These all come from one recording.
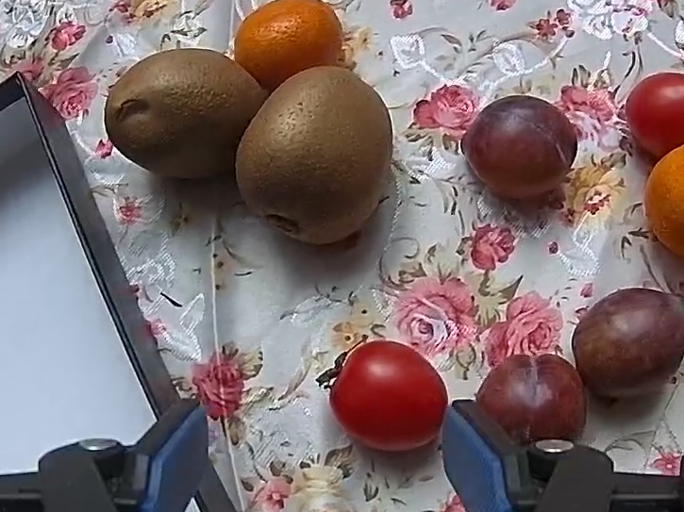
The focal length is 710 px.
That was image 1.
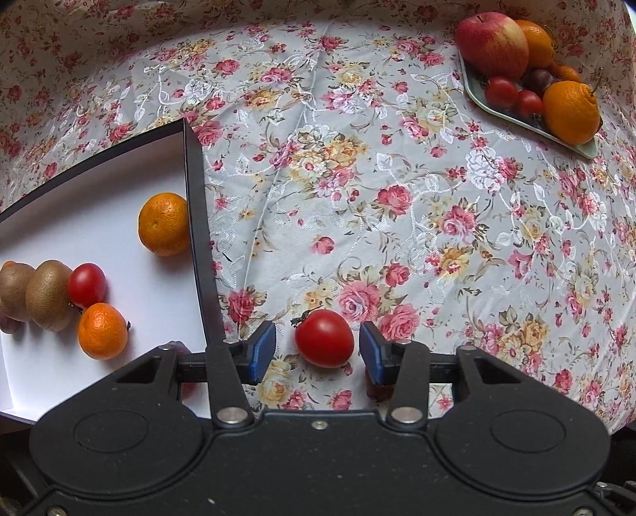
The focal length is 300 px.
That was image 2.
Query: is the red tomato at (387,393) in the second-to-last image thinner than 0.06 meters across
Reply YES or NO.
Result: YES
